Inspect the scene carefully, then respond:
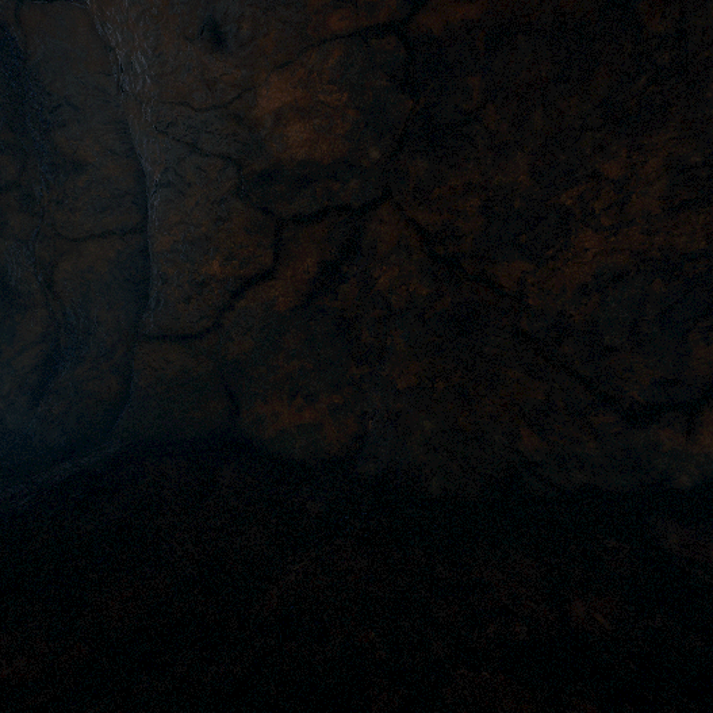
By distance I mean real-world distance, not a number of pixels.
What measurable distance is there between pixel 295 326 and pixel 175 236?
1741 millimetres

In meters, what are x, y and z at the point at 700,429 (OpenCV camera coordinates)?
(2.78, 0.59, 3.76)

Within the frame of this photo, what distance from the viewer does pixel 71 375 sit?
4881mm

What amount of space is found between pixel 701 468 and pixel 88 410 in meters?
5.76

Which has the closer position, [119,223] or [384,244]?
[384,244]

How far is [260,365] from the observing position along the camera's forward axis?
461cm

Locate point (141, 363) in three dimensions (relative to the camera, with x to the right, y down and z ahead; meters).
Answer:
(-2.39, 0.07, 4.63)

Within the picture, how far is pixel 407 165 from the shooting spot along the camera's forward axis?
13.0ft

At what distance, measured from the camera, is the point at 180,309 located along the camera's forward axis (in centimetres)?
468

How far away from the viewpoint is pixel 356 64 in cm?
396

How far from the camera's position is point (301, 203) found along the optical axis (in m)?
4.34

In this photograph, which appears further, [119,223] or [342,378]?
[119,223]

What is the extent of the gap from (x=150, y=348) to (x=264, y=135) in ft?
8.50

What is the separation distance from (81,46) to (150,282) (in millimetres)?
2537

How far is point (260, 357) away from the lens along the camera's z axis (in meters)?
4.61

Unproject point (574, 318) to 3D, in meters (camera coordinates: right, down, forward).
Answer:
(1.96, -0.35, 4.07)

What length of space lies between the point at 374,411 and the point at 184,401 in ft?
6.35

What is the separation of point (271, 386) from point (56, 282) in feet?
10.3

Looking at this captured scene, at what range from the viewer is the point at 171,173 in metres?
4.58

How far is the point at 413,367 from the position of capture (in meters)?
3.83

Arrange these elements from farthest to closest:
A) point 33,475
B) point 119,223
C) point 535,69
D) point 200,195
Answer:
1. point 119,223
2. point 200,195
3. point 33,475
4. point 535,69

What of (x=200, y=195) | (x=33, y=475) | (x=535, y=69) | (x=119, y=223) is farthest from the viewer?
(x=119, y=223)

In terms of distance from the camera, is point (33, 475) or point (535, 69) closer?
point (535, 69)
